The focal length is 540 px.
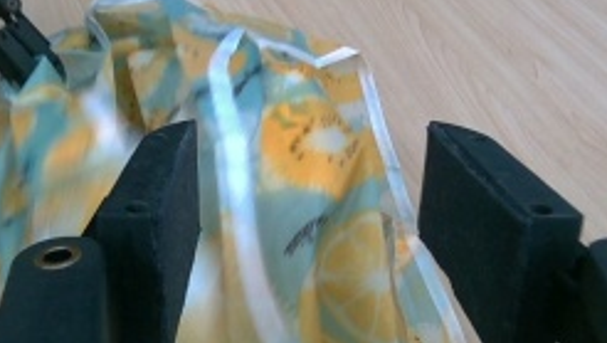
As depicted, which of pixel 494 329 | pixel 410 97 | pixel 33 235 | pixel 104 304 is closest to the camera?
pixel 104 304

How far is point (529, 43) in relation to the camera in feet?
1.444

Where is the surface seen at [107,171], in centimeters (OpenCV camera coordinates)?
(-8.7, 0.0, 23.2)

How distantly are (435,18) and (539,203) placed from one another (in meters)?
0.392

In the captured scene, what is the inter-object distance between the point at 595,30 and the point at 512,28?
0.079 m

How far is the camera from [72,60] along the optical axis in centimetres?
26.0

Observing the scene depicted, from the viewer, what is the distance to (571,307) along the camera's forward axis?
0.074 m

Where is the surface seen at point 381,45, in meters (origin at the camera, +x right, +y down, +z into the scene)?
(0.058, -0.096, 0.405)

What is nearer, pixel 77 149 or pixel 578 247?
pixel 578 247

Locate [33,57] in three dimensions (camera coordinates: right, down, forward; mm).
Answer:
(-140, -58, 264)

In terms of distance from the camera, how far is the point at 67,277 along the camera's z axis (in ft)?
0.205

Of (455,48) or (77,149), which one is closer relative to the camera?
(77,149)

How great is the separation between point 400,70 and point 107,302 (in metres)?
0.356

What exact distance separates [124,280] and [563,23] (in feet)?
1.590

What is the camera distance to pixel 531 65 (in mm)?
423

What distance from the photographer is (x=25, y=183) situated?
0.230 m

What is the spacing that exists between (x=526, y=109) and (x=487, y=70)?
0.140 feet

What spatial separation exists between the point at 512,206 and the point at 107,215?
5.5cm

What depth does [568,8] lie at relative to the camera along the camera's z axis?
48.1cm

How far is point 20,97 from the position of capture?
248 millimetres

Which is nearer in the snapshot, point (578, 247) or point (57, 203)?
point (578, 247)

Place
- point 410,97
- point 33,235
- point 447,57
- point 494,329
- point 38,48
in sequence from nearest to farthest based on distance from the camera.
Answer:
point 494,329, point 33,235, point 38,48, point 410,97, point 447,57

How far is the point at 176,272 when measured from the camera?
0.270 ft
